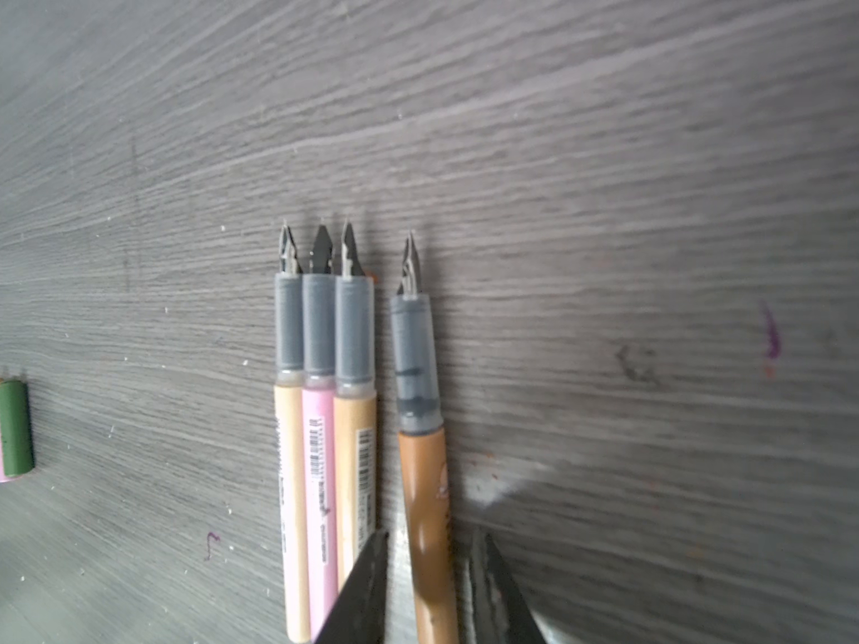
I want to touch the brown pen at (424, 464). How should I move, in my own frame (cm)?
left 0.1, up 2.0, forward 0.7
